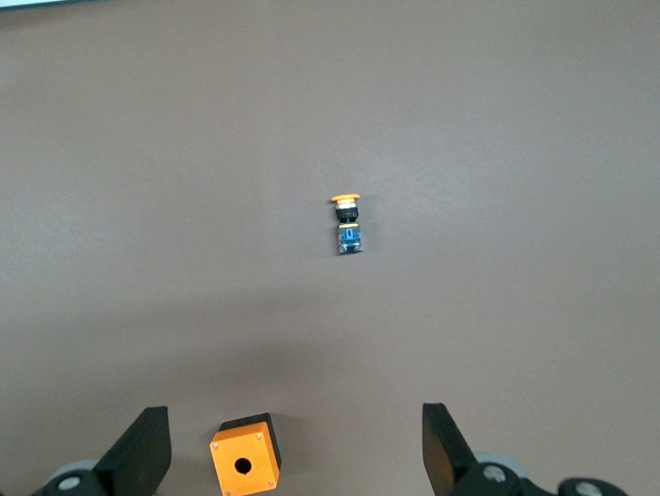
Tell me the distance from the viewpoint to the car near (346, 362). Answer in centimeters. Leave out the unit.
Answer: No car in this image
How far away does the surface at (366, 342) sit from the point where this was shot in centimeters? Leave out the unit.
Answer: 60.4
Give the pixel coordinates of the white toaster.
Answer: White toaster not visible
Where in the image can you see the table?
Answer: (295, 450)
